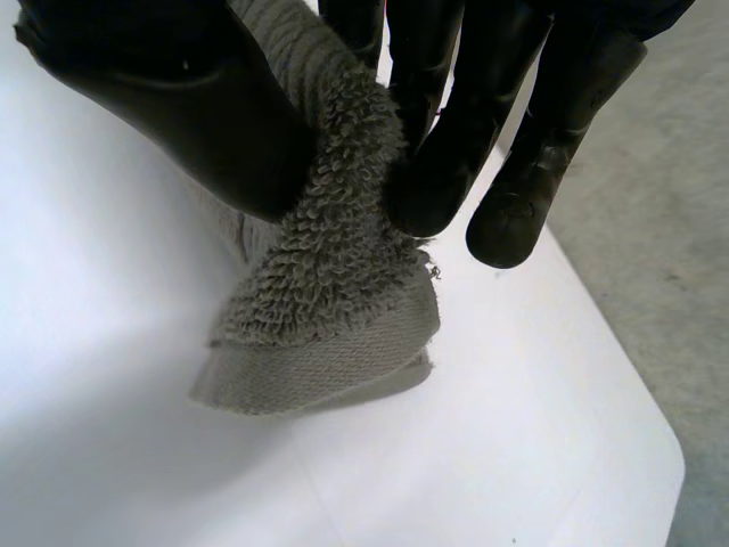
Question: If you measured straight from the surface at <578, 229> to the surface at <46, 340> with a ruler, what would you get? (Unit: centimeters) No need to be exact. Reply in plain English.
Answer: The actual distance between the surface at <578, 229> and the surface at <46, 340> is close to 65 cm.

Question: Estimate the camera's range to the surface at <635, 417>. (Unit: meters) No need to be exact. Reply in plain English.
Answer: The surface at <635, 417> appears at a camera distance of 0.58 m.

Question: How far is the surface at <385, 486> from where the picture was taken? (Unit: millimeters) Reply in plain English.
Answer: The camera sees the surface at <385, 486> at a depth of 315 mm.

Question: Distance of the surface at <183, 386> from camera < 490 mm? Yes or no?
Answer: yes

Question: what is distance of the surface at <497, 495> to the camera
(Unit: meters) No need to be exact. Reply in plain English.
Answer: The surface at <497, 495> has a depth from the camera of 0.37 m.

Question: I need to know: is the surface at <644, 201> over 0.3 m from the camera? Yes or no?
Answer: yes

